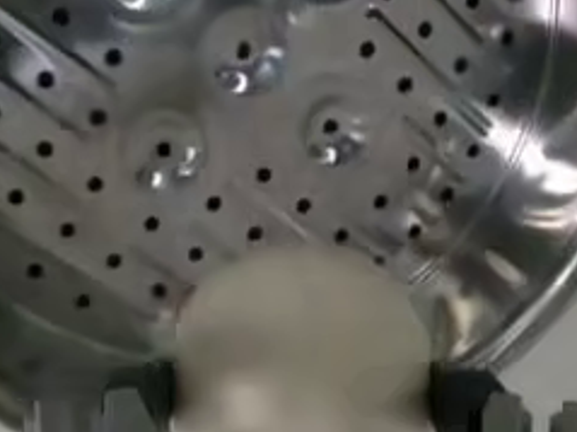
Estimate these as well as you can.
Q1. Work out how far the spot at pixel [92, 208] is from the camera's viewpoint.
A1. 12.8 in

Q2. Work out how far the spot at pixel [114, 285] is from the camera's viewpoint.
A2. 13.5 in

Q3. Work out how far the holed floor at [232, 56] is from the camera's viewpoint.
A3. 12.6 in

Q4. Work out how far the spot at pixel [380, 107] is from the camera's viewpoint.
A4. 13.6 in

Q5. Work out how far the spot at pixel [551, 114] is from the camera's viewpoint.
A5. 13.9 in

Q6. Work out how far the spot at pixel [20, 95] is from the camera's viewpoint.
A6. 11.8 in

